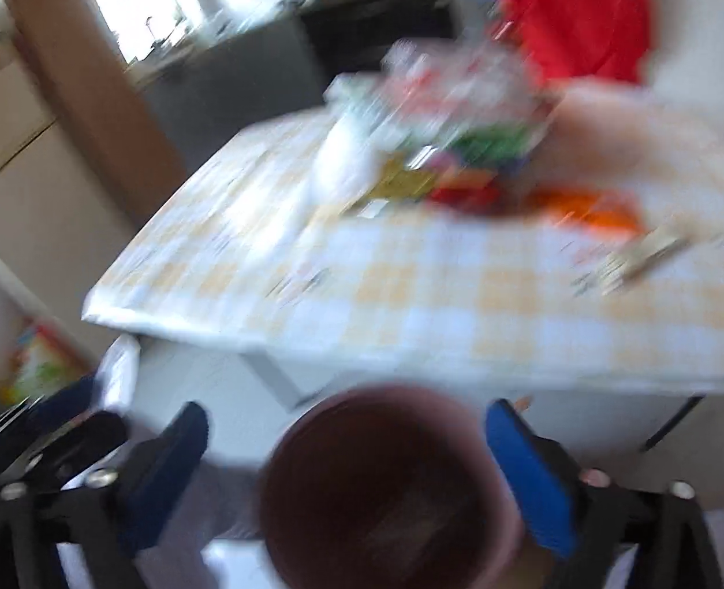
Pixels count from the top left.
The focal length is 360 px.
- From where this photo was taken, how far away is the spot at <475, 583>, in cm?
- approx. 22.2 centimetres
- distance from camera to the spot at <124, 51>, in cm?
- approx. 147.4 centimetres
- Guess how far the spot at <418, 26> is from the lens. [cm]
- approx. 156.0 centimetres
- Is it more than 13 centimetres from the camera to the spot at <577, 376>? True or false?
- true
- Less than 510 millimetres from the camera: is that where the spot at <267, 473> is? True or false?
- true
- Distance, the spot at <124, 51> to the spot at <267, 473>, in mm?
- approx. 2512 millimetres
